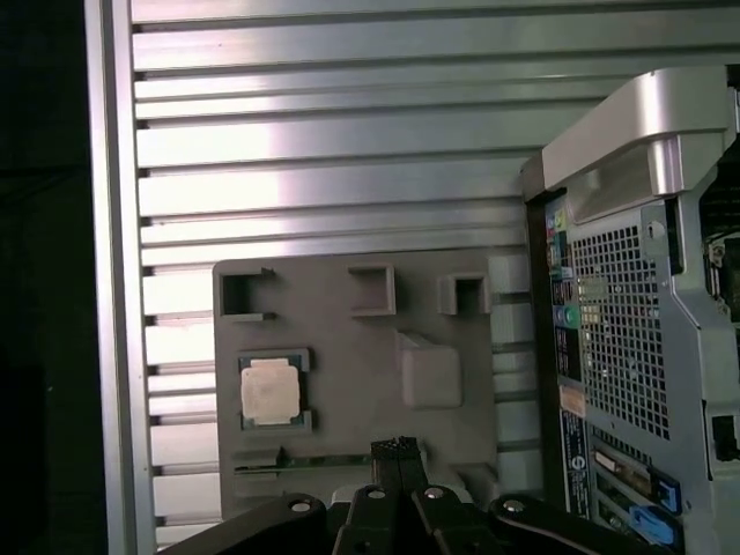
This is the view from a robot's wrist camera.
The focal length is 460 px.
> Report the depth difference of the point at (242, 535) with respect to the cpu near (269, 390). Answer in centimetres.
-25.1
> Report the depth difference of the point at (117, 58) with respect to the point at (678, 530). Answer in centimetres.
15.0
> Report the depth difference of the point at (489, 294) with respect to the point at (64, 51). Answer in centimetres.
-87.0
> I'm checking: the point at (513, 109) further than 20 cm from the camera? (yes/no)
yes
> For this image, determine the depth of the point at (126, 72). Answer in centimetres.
37.1
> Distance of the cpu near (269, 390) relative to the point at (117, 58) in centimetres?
29.7
